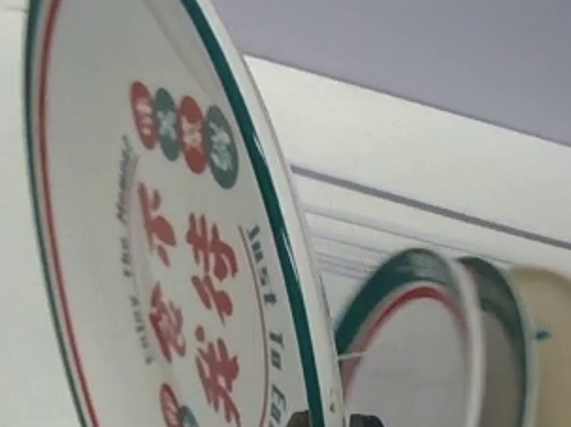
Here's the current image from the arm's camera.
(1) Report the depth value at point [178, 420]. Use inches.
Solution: 8 in.
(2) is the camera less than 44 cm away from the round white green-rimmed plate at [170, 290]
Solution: yes
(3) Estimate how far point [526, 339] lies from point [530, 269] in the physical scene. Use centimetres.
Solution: 8 cm or so.
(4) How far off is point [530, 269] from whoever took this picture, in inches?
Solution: Maybe 16 in.
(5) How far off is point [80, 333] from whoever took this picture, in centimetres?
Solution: That's 24 cm.
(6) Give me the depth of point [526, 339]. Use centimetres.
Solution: 35 cm or so.
